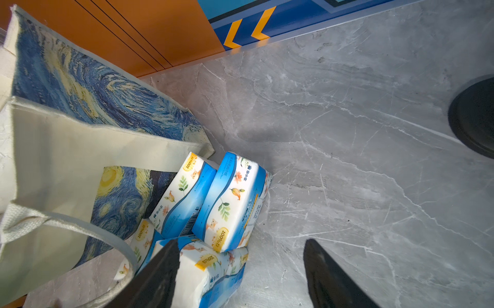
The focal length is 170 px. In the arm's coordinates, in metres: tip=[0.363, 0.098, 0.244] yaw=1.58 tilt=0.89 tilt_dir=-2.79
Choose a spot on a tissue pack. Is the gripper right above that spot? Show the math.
Tissue pack: at (232, 204)
Where the gripper would land: (295, 229)
Offset right in the picture ≈ -0.076 m
Offset up in the picture ≈ 0.033 m
Picture right, in the arm's axes = (cos(yaw), sin(yaw)) = (cos(1.58), sin(1.58)) = (-0.009, 1.000)
Picture up, in the arm's axes = (-sin(yaw), cos(yaw)) = (-1.000, -0.009)
Move = offset right × picture right + offset up × picture up = -0.076 × (-0.009, 1.000) + 0.033 × (-1.000, -0.009) = (-0.032, -0.076) m
Target = tip + move = (0.363, 0.098) + (-0.032, -0.076) = (0.331, 0.022) m
Length of the move = √((-0.032)² + (-0.076)²) = 0.082 m
Lined up (within 0.02 m)? 0.082 ≥ 0.02, so no
